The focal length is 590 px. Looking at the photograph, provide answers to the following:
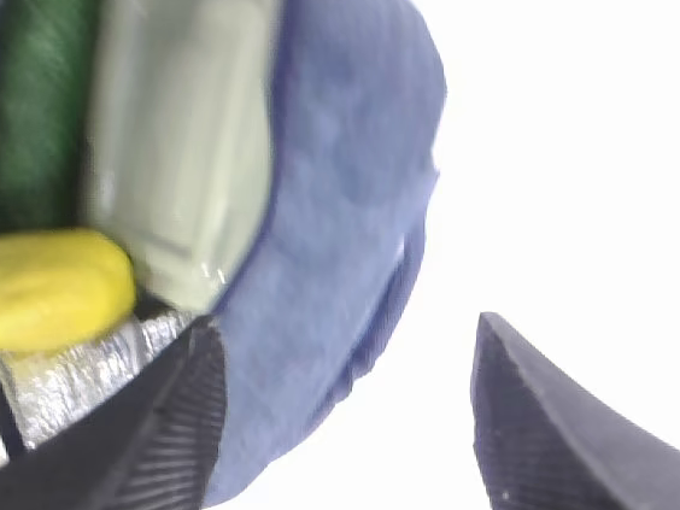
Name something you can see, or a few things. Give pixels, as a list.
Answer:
- cucumber (34, 83)
- lid (183, 133)
- lemon (44, 287)

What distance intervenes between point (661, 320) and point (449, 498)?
136 millimetres

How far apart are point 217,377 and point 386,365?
0.215m

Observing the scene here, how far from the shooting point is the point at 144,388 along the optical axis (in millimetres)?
89

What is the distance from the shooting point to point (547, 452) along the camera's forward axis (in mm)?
79

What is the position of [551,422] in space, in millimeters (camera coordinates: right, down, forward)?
(28, 22, 80)

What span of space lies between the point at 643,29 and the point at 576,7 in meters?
0.030

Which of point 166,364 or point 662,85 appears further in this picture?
point 662,85

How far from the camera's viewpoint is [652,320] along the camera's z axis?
0.842 feet

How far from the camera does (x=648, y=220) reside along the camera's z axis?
0.255 m

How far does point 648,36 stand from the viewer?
0.826 ft

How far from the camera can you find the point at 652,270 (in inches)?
10.06

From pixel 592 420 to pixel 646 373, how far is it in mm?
205

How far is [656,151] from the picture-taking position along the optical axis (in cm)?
25.2

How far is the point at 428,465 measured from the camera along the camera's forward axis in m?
0.311

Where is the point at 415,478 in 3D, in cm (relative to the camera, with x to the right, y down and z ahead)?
(3.9, 11.6, 31.5)

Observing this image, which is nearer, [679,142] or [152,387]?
[152,387]

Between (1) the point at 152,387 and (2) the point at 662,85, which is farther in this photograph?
(2) the point at 662,85
